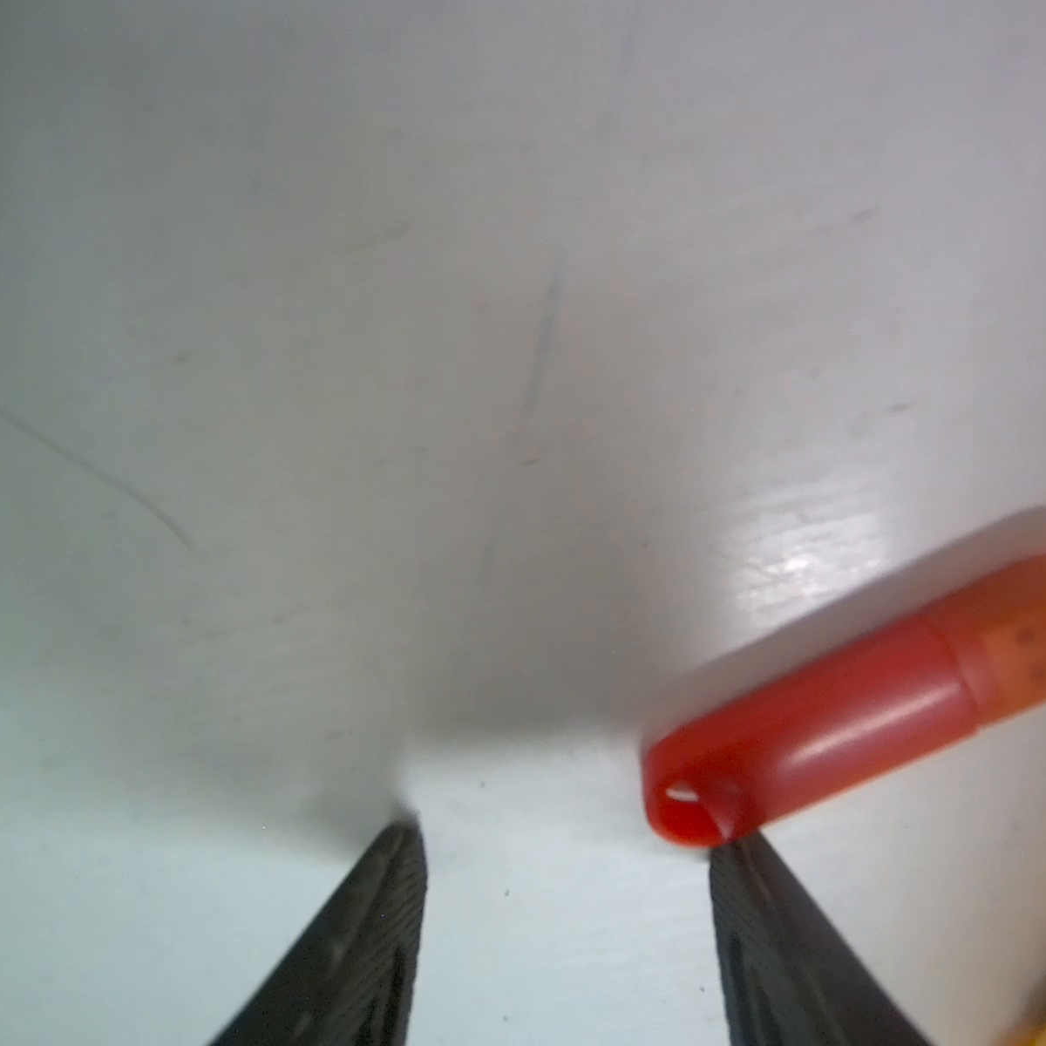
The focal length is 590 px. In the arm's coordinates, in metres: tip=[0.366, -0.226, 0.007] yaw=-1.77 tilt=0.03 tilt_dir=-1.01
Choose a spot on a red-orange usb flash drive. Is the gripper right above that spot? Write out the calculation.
Red-orange usb flash drive: at (897, 702)
Where the gripper would land: (576, 849)
Error right in the picture ≈ 0.040 m
Error up in the picture ≈ 0.036 m
Picture right, in the arm's axes = (cos(yaw), sin(yaw)) = (cos(-1.77), sin(-1.77)) = (-0.198, -0.980)
Picture up, in the arm's axes = (-sin(yaw), cos(yaw)) = (0.980, -0.198)
Move = error right × picture right + error up × picture up = 0.040 × (-0.198, -0.980) + 0.036 × (0.980, -0.198) = (0.027, -0.046) m
Goal = tip + move = (0.366, -0.226) + (0.027, -0.046) = (0.393, -0.272) m
Length of the move = √(0.027² + (-0.046)²) = 0.053 m
Lined up (within 0.02 m)? 0.053 ≥ 0.02, so no
